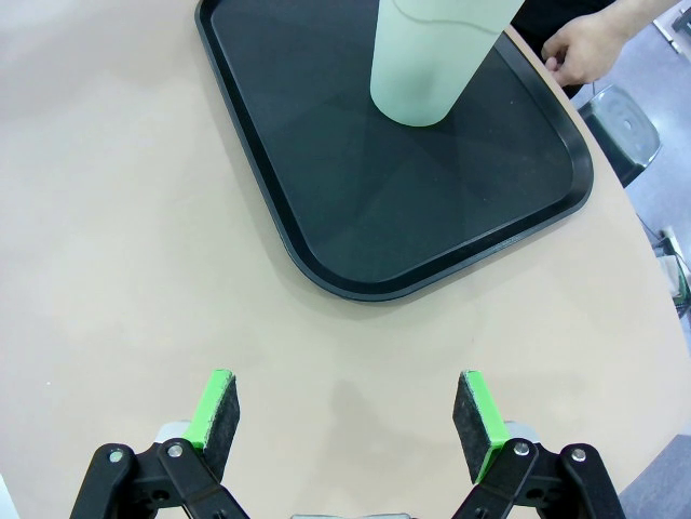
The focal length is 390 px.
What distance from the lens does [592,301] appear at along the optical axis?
0.27 m

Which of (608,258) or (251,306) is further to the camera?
(608,258)

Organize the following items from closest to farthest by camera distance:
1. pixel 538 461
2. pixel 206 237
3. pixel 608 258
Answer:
pixel 538 461, pixel 206 237, pixel 608 258

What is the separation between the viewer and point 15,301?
0.23 metres

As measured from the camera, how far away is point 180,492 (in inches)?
2.94

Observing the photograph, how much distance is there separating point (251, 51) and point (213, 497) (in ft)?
1.07

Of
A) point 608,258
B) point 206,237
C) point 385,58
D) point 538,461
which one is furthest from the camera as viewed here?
point 608,258

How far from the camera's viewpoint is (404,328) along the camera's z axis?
0.830ft

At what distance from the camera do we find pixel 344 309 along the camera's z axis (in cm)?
25.3

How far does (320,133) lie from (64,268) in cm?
22.1

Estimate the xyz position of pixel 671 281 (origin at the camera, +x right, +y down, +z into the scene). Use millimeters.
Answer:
(1250, 49, 1136)

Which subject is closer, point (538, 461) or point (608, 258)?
point (538, 461)

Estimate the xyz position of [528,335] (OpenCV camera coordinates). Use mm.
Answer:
(130, 48, 258)

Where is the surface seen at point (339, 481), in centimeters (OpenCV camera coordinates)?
(-0.5, 13.6, 22.6)

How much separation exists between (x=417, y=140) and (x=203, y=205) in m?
0.17

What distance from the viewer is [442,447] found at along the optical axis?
236mm

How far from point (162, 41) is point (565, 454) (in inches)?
16.08

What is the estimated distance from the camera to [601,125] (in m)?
0.87

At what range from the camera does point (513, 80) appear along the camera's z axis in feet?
1.01

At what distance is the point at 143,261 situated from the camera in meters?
0.25

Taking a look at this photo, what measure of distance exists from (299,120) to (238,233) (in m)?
0.10

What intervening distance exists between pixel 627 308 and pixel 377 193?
0.23 m

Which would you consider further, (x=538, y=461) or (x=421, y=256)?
(x=421, y=256)
